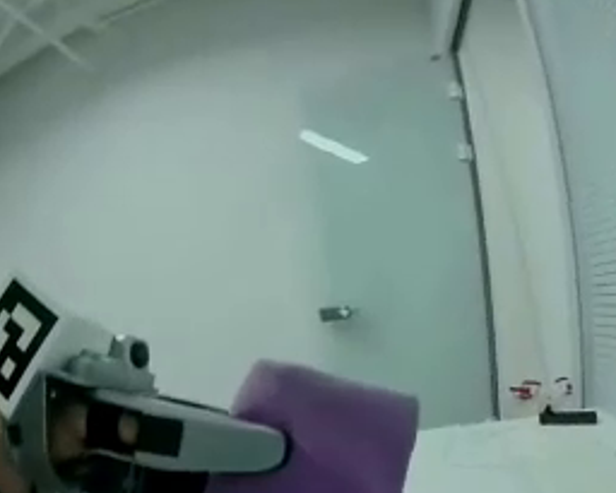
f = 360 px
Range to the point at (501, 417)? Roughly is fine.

The point at (501, 417) sits about 1.57 meters away.

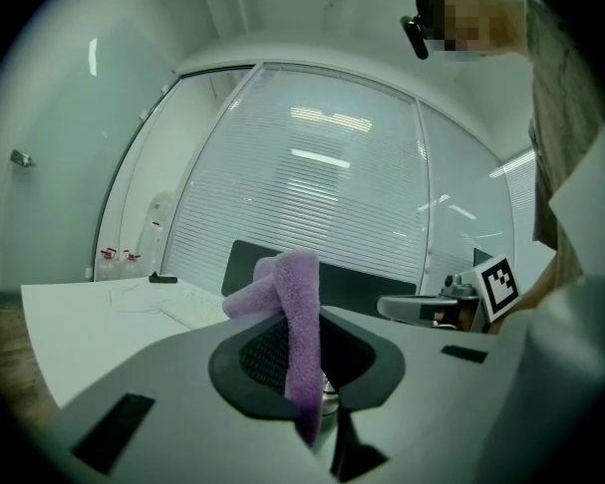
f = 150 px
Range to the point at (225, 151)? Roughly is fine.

The point at (225, 151) sits about 0.66 meters away.

